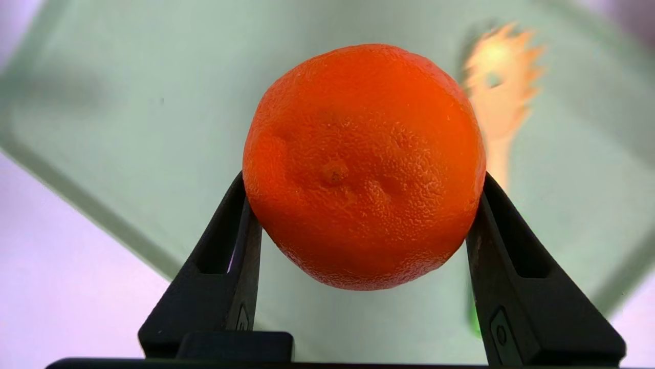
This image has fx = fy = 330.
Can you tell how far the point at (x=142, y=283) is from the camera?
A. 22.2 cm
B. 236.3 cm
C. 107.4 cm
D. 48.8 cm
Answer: A
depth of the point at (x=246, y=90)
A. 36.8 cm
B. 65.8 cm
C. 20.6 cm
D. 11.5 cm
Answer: C
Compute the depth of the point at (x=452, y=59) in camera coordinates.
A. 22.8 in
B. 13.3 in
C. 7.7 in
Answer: C
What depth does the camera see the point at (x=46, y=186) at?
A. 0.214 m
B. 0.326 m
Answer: A
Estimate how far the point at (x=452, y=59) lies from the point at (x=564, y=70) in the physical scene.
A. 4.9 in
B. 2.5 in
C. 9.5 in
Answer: B
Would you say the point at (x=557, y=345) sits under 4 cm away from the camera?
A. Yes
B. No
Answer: B
